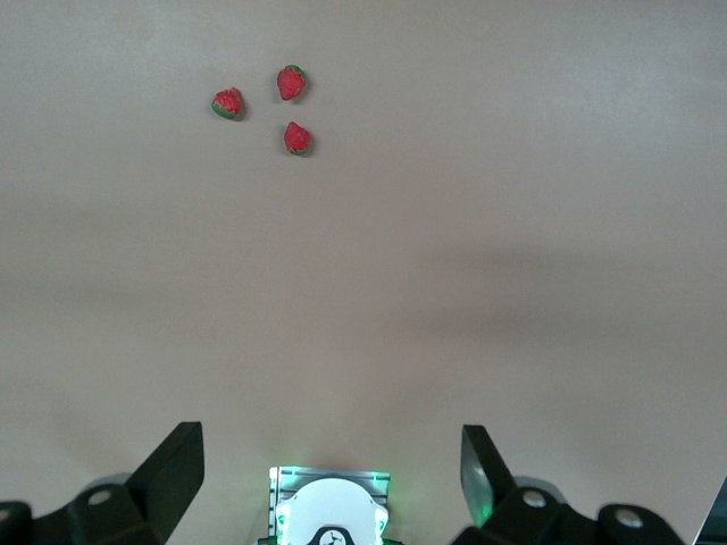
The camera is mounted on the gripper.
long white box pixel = Not in the image.
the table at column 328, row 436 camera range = 27.5 inches.
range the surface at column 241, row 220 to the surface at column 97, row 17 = 11.0 inches.
